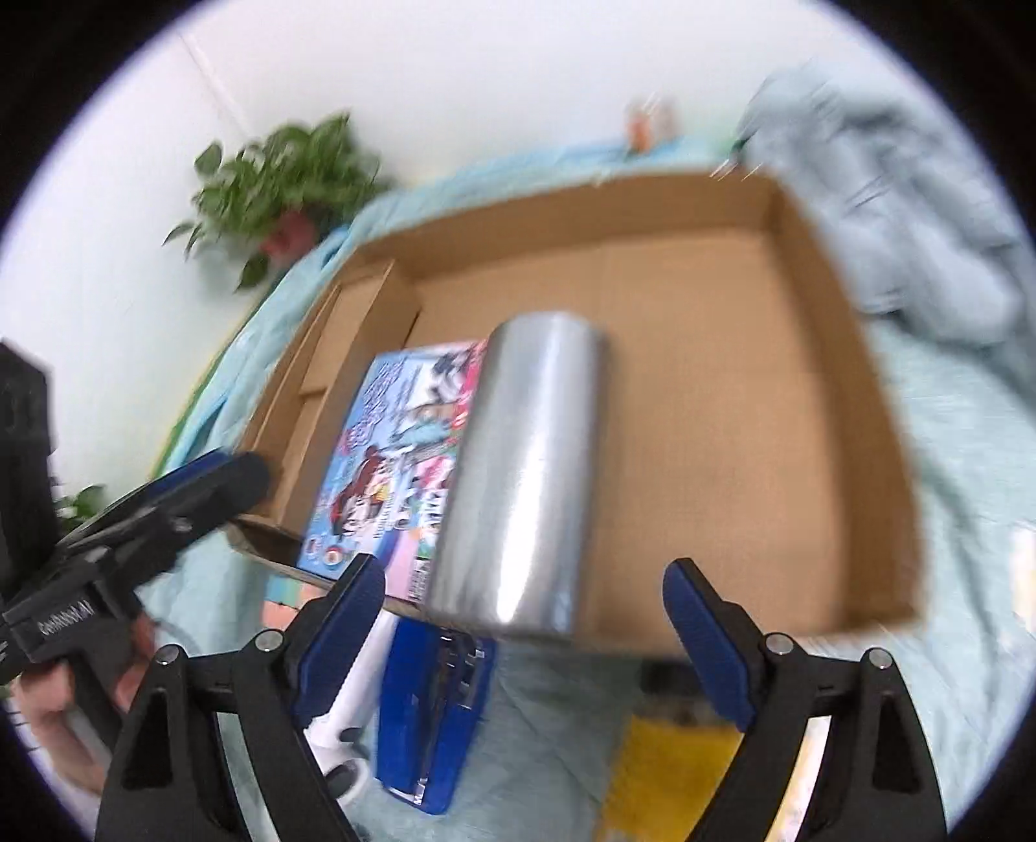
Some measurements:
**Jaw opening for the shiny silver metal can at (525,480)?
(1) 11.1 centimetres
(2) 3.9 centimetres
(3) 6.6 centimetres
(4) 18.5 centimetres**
(3) 6.6 centimetres

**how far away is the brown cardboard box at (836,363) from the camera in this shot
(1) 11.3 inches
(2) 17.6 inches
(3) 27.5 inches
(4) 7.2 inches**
(4) 7.2 inches

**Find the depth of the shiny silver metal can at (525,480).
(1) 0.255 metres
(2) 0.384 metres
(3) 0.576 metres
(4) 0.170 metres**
(4) 0.170 metres

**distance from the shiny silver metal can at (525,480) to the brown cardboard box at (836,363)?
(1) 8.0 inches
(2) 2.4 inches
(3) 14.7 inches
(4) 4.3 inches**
(1) 8.0 inches

